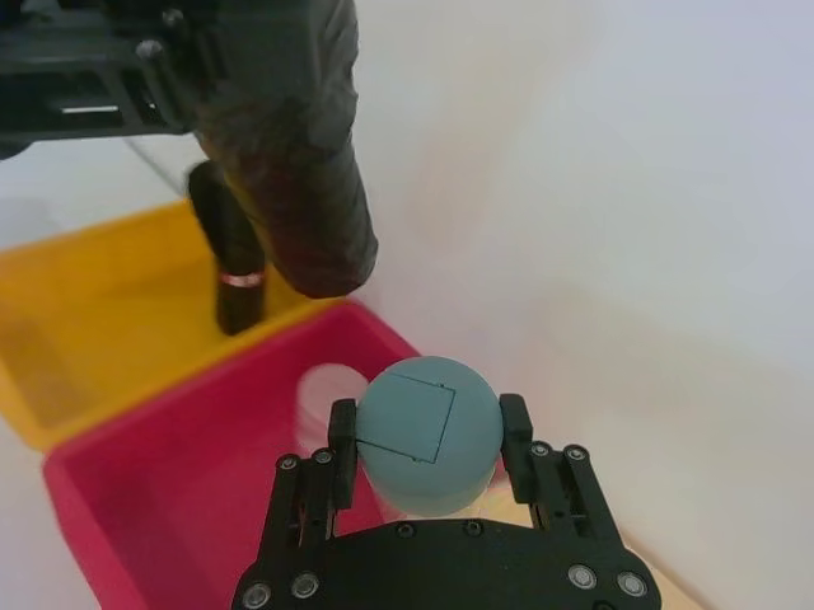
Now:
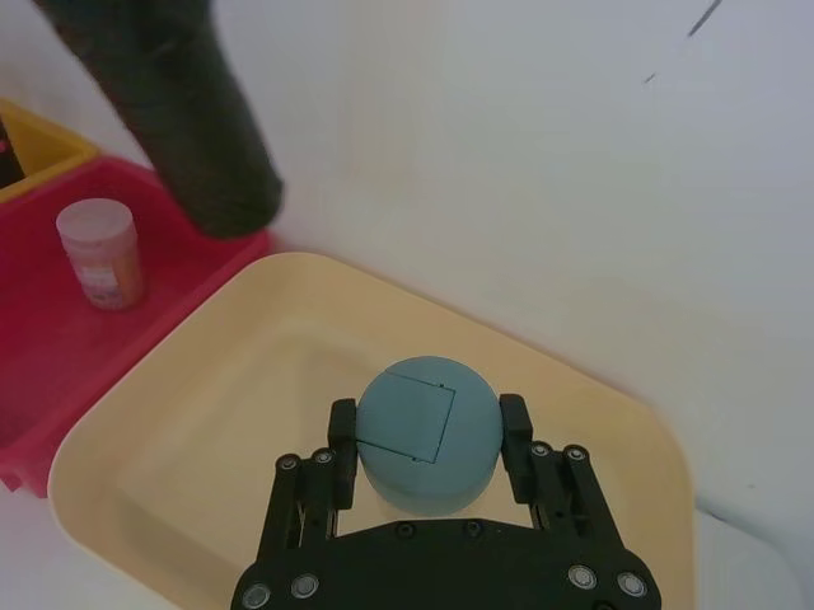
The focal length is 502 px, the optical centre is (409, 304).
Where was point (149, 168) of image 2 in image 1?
[386, 323]
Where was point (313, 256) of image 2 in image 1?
hidden
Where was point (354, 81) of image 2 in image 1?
[693, 353]
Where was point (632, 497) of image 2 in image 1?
out of view
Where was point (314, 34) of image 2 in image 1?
[661, 292]
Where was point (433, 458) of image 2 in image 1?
moved
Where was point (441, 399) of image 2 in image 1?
moved
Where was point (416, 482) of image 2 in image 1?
moved
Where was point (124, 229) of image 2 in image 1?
hidden
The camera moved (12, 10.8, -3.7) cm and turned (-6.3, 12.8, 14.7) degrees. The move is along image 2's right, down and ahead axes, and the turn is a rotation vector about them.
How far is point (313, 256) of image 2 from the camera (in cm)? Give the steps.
In image 1: hidden, so can't triangulate
Estimated depth ~ 39.7 cm
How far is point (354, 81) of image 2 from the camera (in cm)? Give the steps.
In image 1: (693, 353)
Lens distortion: small
With the camera's turn undone = (693, 353) rotated by (6.3, -12.8, -14.7) degrees = (557, 243)
Parallax in x = 557 - 354 = 203 px
Pixels from centre = 557 - 409 = 148 px
Depth = (focal length * move right - pixels from centre * move ahead) / parallax = (502 * 12 - 148 * (-3.7)) / 203 = (6024 - (-547.6)) / 203 = 6571.6 / 203 = 32.4 cm
